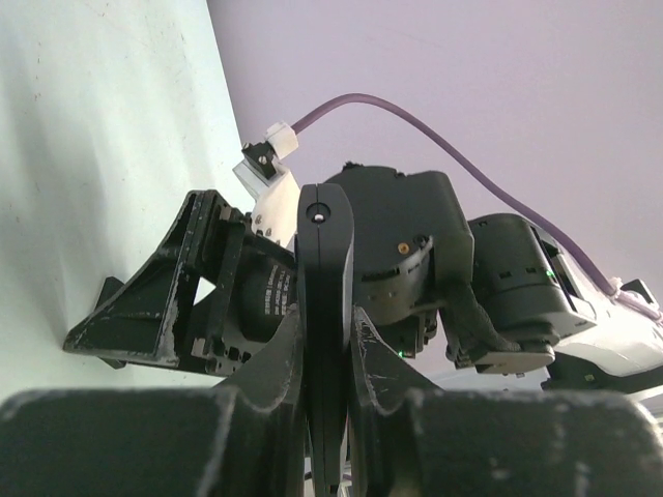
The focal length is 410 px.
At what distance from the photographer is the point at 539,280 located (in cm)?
21.4

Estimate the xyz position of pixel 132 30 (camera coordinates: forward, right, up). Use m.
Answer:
(0.419, -0.212, 0.231)

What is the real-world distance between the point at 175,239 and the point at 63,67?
187 mm

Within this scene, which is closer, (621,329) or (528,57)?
(621,329)

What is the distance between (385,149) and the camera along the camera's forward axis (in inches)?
30.24

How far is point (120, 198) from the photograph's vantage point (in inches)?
13.21

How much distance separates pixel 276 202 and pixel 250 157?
0.04 meters

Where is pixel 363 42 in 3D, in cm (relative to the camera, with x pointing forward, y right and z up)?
(75.4, 5.2, 39.1)

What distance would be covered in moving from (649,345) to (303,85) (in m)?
0.67

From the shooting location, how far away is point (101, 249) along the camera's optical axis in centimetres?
29.5

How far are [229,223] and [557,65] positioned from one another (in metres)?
0.75

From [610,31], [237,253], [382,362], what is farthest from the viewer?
[610,31]

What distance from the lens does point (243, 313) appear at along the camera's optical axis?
236 mm

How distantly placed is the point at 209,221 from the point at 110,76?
0.23 metres

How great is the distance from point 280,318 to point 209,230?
0.07 metres

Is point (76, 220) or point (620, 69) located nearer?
point (76, 220)

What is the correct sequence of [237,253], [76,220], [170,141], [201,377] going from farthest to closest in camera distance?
[170,141]
[201,377]
[76,220]
[237,253]

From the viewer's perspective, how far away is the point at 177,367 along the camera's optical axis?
22.5 centimetres

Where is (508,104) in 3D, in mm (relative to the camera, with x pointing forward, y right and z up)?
(743, 320, 273)

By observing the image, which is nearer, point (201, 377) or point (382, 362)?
point (382, 362)

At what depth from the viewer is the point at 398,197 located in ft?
0.57

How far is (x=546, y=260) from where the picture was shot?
9.04 inches

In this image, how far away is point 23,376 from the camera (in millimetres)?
211
